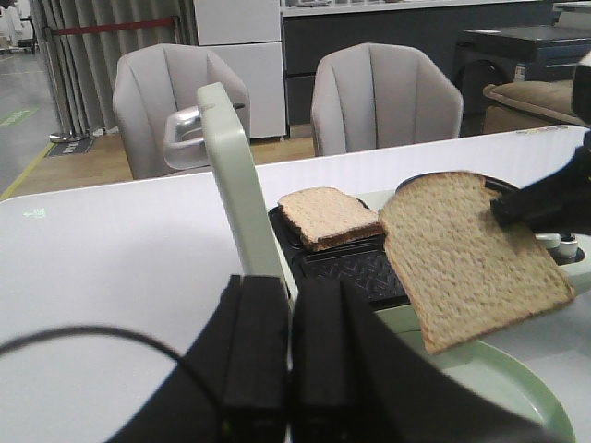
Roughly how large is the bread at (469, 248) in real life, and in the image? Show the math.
True span ~ 13.2 cm
Endpoints: (439, 174), (502, 326)
Span in pixels = sqrt((502 - 439)**2 + (326 - 174)**2) = 165 px
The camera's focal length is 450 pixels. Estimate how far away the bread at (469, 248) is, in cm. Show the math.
Distance = focal length * true span / span in pixels = 450 * 13.2 / 165 = 36.0 cm
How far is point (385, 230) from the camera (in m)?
0.38
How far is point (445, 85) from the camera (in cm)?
137.8
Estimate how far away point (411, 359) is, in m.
0.08
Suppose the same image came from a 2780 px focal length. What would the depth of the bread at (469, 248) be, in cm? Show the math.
Distance = focal length * true span / span in pixels = 2780 * 13.2 / 165 = 222.4 cm
